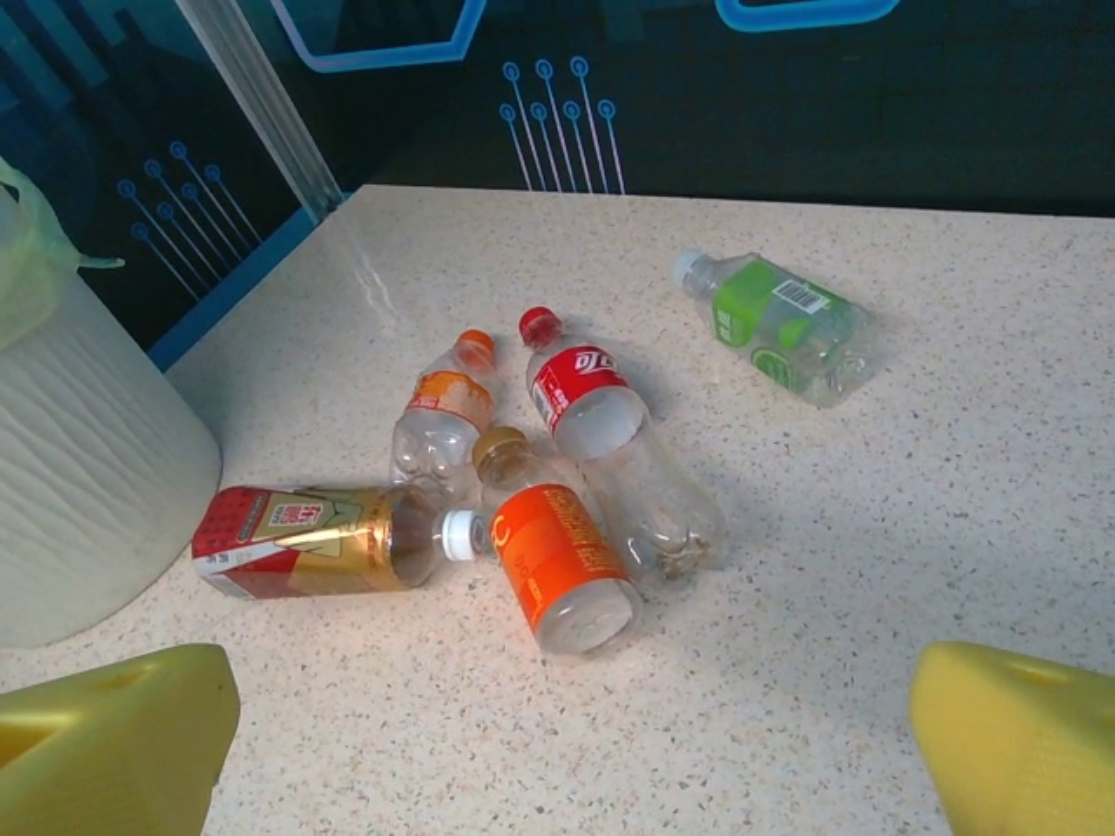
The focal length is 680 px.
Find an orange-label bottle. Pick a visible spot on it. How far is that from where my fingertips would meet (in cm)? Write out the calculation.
Where the fingertips would meet: pixel (570, 678), depth ~ 9.3 cm
Orange-label bottle: pixel (551, 547), depth ~ 35.5 cm
Ahead = object depth - fingertip depth = 35.5 - 9.3 = 26.2 cm
Right of the fingertips ~ -0.6 cm
Down from the fingertips ~ 2.9 cm
Straight-line distance = sqrt(ahead**2 + right**2 + down**2) = sqrt(26.2**2 + (-0.6)**2 + 2.9**2) = 26.4 cm
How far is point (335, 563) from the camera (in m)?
0.397
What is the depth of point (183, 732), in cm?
8.3
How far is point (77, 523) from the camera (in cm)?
44.0
